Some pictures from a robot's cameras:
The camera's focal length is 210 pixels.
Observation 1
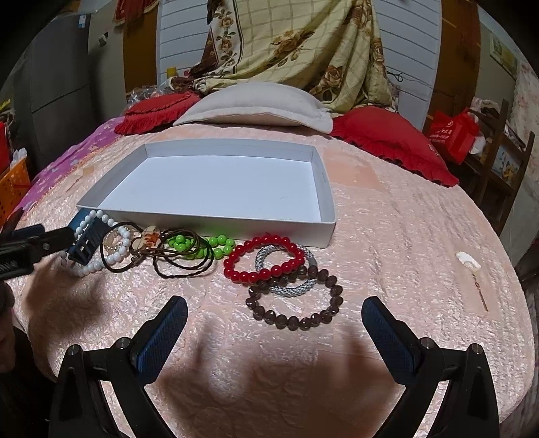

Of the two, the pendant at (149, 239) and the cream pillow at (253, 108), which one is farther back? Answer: cream pillow
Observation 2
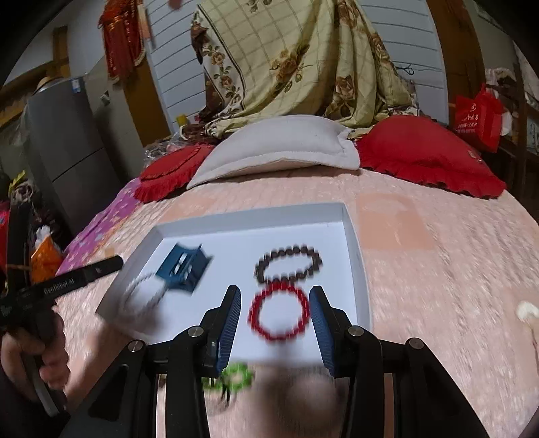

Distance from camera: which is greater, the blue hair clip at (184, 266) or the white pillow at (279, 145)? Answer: white pillow
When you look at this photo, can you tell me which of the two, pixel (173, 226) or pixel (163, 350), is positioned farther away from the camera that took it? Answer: pixel (173, 226)
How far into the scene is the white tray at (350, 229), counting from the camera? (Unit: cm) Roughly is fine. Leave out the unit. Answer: 24
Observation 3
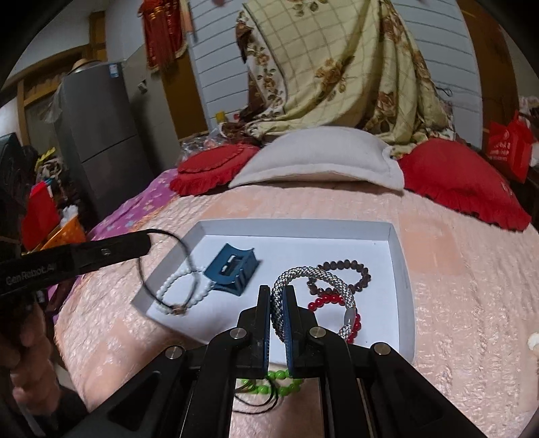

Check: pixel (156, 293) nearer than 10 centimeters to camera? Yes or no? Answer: No
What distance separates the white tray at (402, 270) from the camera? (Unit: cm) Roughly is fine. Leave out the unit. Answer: 21
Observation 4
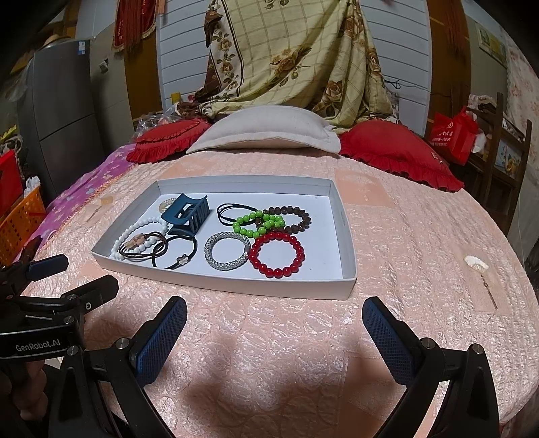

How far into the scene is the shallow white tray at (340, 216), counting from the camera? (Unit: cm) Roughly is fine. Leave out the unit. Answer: 27
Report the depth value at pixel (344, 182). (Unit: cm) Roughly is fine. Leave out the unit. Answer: 39
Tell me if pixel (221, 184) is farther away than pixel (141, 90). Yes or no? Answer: No
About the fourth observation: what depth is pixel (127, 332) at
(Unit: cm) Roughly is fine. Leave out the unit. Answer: 17
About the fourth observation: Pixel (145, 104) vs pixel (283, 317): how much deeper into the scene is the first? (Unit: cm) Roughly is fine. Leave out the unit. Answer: 90
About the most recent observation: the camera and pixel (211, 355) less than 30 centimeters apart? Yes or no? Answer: Yes
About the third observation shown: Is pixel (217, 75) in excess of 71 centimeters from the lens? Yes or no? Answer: Yes
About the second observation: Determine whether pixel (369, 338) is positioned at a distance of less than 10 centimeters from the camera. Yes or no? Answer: Yes
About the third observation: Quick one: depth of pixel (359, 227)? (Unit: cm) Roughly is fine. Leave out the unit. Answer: 29
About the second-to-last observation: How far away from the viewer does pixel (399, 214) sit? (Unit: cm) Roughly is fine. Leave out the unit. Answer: 32
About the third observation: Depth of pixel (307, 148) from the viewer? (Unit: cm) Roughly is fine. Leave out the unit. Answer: 45
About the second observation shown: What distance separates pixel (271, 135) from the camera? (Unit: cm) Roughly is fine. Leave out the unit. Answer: 43
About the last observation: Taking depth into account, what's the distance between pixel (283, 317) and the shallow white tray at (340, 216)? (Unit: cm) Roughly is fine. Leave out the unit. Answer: 16
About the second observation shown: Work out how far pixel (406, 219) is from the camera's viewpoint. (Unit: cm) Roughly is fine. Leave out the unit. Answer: 26
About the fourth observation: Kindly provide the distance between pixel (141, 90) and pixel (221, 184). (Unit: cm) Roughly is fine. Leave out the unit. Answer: 147
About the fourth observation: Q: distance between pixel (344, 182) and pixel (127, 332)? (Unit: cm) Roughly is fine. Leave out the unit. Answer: 43
